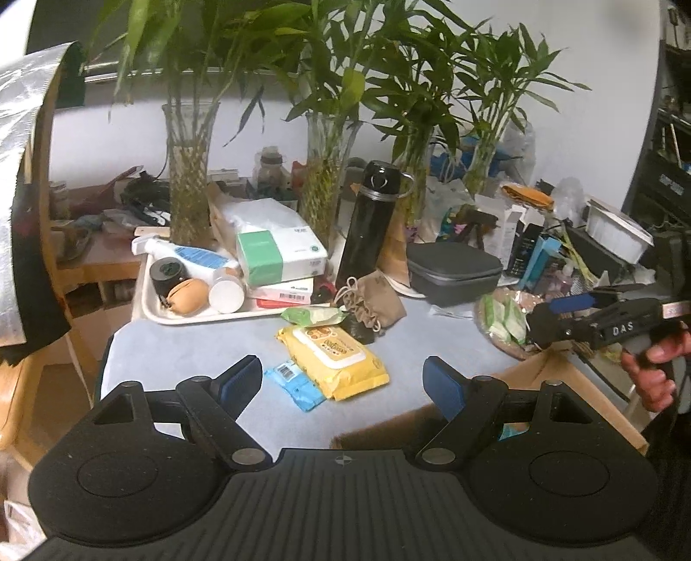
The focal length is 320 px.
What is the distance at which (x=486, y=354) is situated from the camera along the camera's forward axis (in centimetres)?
51.9

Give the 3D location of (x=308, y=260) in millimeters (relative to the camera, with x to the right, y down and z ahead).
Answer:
(-54, -43, 503)

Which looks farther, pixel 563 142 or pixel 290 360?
pixel 563 142

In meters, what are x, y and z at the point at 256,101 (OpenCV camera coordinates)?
(-0.161, -0.349, 0.510)

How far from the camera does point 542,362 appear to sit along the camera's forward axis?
0.282 meters

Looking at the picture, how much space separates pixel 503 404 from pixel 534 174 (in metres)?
1.610

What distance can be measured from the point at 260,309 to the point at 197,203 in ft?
0.754

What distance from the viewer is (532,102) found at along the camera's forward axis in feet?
3.812

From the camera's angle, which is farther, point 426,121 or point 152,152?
point 152,152

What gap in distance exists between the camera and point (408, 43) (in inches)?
20.02

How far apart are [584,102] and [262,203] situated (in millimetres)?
1448

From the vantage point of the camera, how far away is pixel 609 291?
257 millimetres

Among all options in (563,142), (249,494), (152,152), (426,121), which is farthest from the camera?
(563,142)

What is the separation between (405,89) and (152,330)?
0.662m

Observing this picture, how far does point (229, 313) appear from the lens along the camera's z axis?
1.499 feet

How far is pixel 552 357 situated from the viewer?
28.3 cm

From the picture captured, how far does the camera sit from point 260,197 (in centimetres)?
89.2
